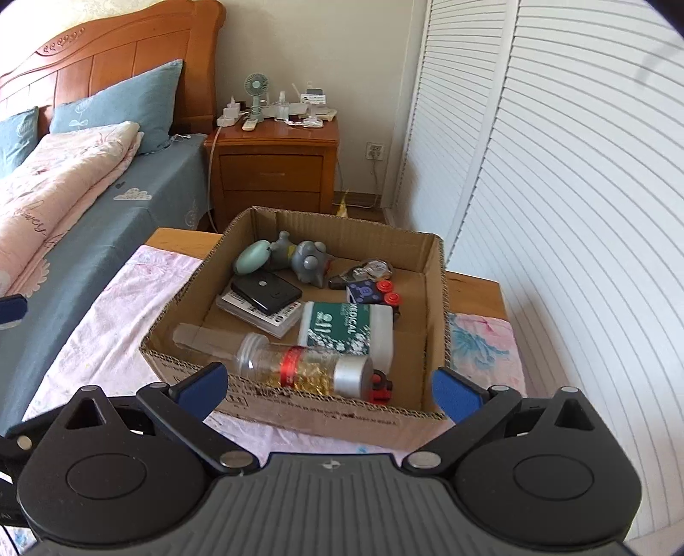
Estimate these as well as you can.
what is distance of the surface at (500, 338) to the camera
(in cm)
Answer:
35.5 cm.
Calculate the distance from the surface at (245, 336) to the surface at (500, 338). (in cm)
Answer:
29.7 cm.
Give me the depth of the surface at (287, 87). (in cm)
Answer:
116.2 cm.
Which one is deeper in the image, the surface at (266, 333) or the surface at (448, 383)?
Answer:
The surface at (266, 333).
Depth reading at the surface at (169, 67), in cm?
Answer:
87.0 cm.
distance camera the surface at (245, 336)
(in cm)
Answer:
26.6 cm.
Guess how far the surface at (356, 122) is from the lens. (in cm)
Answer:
130.1 cm.
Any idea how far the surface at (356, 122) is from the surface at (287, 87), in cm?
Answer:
35.2 cm.
